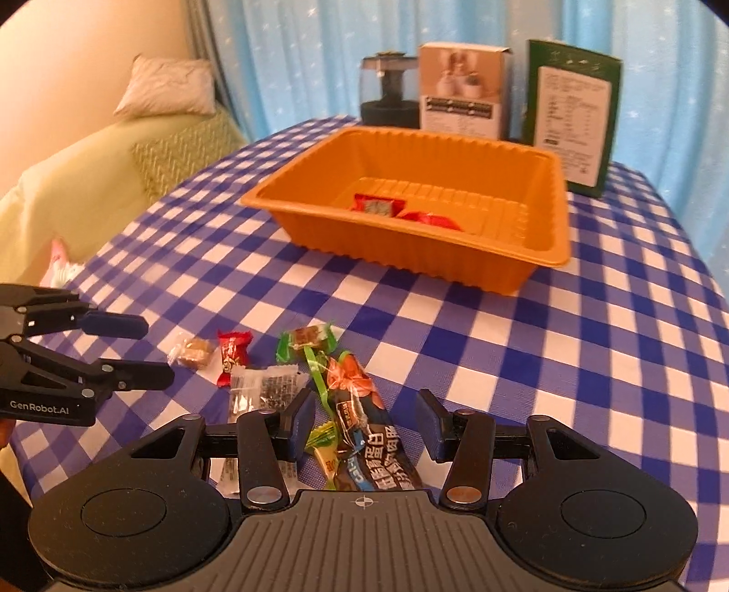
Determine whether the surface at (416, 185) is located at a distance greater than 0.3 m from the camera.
Yes.

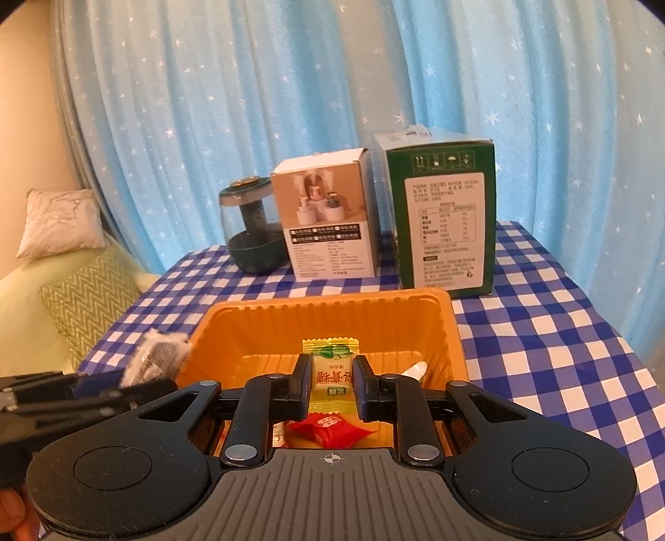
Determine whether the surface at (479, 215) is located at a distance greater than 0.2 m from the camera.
Yes.

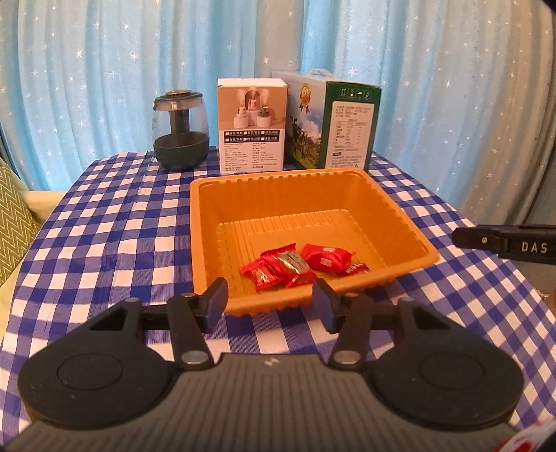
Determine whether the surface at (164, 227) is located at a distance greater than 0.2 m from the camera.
Yes.

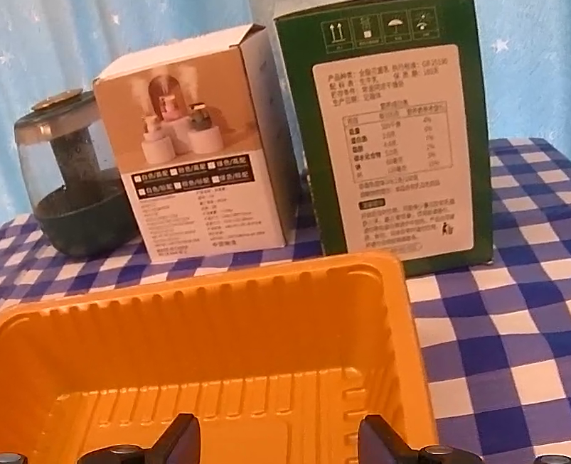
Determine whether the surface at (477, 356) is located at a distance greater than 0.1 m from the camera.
Yes.

